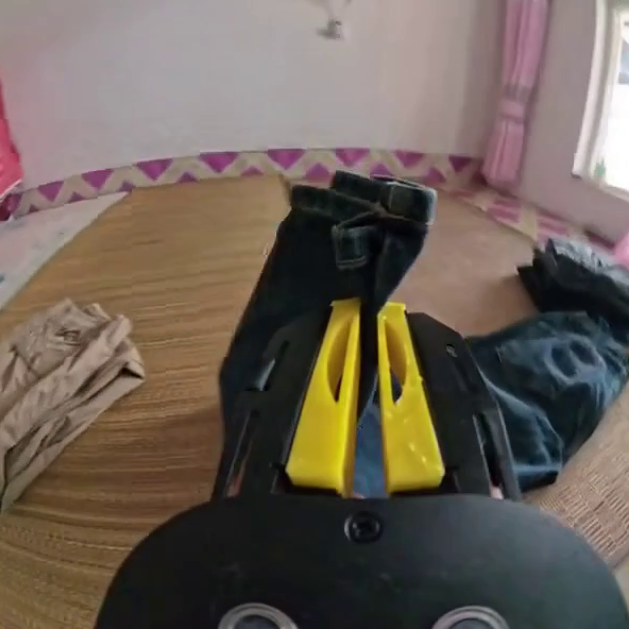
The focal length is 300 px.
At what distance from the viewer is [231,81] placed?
1739 mm

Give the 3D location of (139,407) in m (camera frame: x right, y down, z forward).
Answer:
(-0.349, 0.181, 0.534)

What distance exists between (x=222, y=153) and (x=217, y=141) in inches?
3.93

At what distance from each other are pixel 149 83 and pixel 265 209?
148.0 centimetres

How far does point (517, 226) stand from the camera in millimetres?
1407

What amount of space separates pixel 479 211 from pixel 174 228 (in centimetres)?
172.4

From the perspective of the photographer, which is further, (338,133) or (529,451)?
(338,133)

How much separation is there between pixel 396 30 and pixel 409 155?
107.3 cm

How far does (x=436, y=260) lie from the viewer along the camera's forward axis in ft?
3.39

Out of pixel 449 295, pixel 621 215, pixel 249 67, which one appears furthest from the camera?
pixel 249 67

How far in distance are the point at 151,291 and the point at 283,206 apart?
0.89 metres

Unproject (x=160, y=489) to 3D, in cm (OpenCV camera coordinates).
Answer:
(-25.3, 27.2, 40.5)

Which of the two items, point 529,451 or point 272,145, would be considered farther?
point 272,145

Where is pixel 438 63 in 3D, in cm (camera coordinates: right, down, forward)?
(90.9, -205.4, 175.9)

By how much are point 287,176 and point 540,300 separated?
6.606ft

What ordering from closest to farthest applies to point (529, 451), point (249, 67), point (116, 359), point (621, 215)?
point (529, 451)
point (116, 359)
point (621, 215)
point (249, 67)

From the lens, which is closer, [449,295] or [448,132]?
[449,295]

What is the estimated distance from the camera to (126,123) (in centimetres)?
176.3

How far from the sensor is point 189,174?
2105mm

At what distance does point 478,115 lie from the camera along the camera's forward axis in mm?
2025

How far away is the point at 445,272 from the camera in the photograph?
96.3 centimetres

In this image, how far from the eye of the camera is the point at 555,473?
0.36 meters

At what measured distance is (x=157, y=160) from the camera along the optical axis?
1994 millimetres
